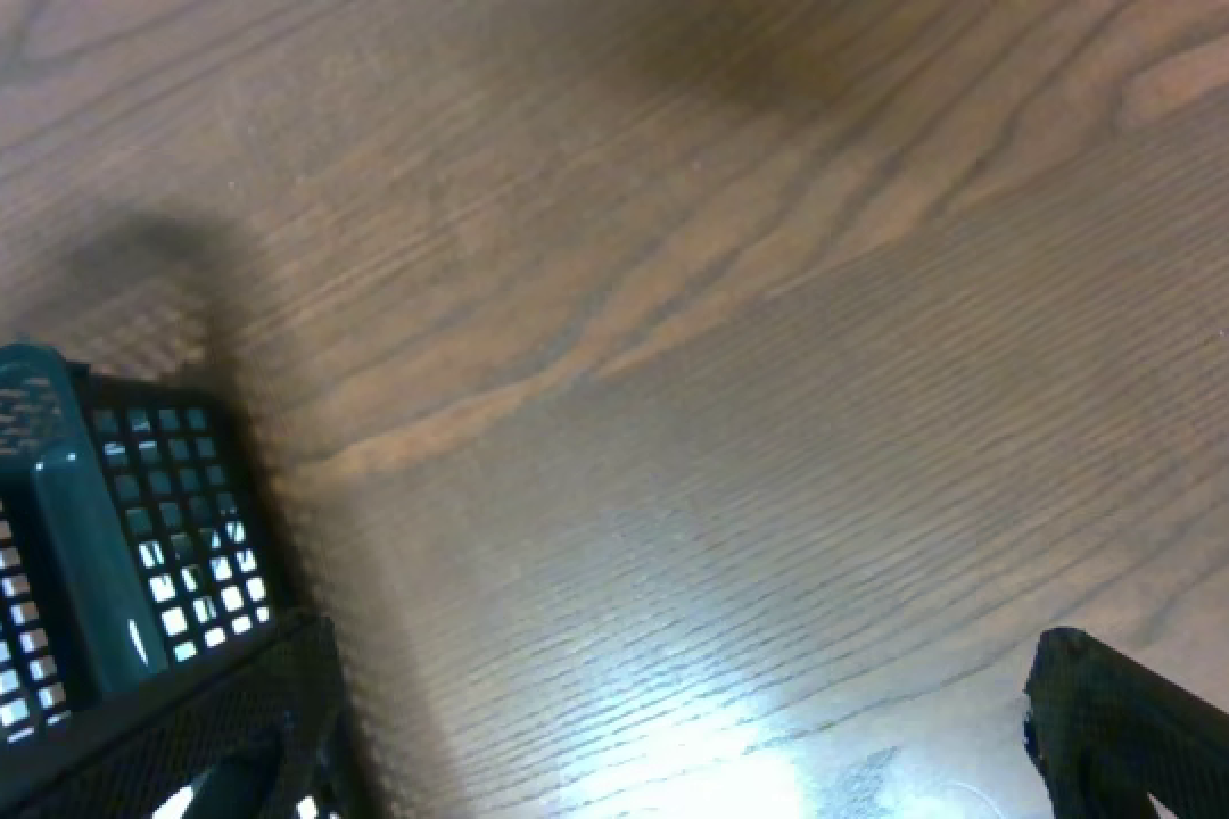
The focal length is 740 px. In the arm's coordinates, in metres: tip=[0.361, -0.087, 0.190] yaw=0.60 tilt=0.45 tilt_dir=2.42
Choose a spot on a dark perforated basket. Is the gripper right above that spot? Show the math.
Dark perforated basket: at (121, 572)
Spot straight below the gripper: (741, 498)
Gap right in the picture ≈ -0.197 m
Gap up in the picture ≈ -0.018 m
Picture right, in the arm's axes = (cos(yaw), sin(yaw)) = (cos(0.60), sin(0.60)) = (0.825, 0.565)
Picture up, in the arm's axes = (-sin(yaw), cos(yaw)) = (-0.565, 0.825)
Move = gap right · picture right + gap up · picture up = -0.197 · (0.825, 0.565) + (-0.018) · (-0.565, 0.825) = (-0.152, -0.126) m
Goal = tip + move = (0.361, -0.087) + (-0.152, -0.126) = (0.209, -0.213) m
Distance to move = √((-0.152)² + (-0.126)²) = 0.197 m
Lined up (within 0.02 m)? 0.197 ≥ 0.02, so no
